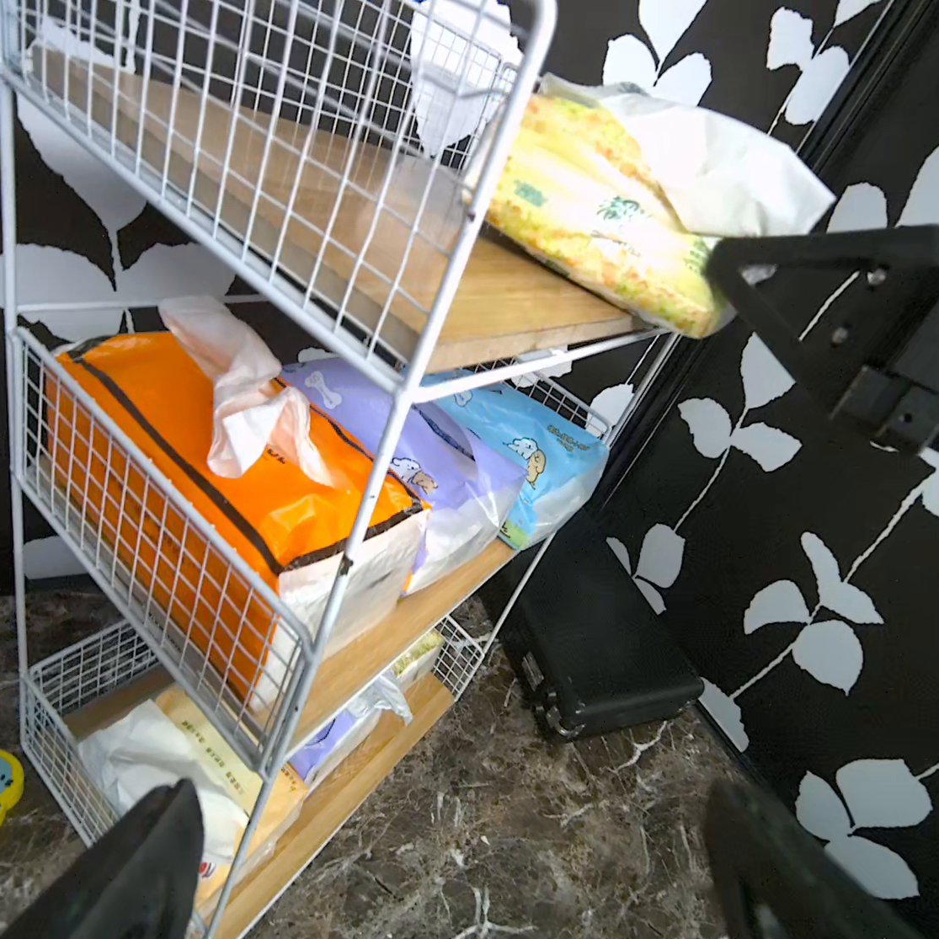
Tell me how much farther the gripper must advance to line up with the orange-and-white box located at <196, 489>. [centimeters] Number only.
13

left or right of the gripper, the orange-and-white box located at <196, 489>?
left

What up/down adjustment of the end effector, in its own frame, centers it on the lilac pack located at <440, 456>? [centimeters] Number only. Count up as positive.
-4

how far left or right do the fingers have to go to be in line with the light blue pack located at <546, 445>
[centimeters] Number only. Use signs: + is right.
6

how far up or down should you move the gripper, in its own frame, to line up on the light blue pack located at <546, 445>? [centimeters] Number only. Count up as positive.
-6

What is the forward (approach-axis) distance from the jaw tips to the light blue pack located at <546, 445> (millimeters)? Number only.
294

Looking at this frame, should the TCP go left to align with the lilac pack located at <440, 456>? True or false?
True

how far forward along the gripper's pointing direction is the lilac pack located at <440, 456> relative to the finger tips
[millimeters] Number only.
230

